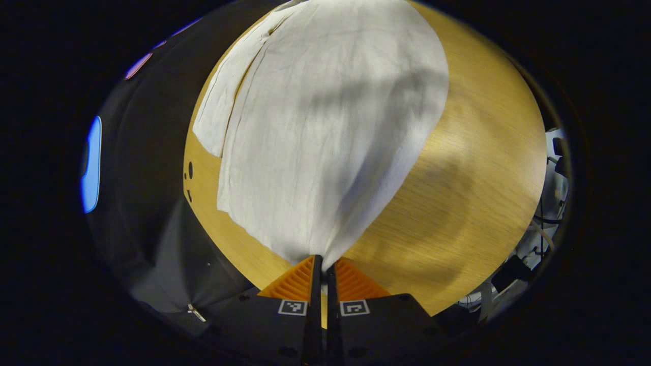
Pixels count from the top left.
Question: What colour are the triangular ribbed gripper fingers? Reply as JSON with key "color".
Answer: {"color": "orange"}

Question: ok so the point at pixel [325, 127] and the spot at pixel [261, 128], which one is further away from the camera in this shot
Answer: The spot at pixel [261, 128]

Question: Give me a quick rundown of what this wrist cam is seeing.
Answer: A gripper with two ribbed fingers is at the bottom of a fisheye view, pinching the corner of a pale piece of fabric. The fabric is spread over a wood-grain tabletop. The surroundings are mostly dark, with some cluttered gear and cables off to the right.

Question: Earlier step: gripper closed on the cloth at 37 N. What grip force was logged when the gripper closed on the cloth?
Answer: 37 N

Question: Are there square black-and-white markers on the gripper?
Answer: Yes, one on each side.

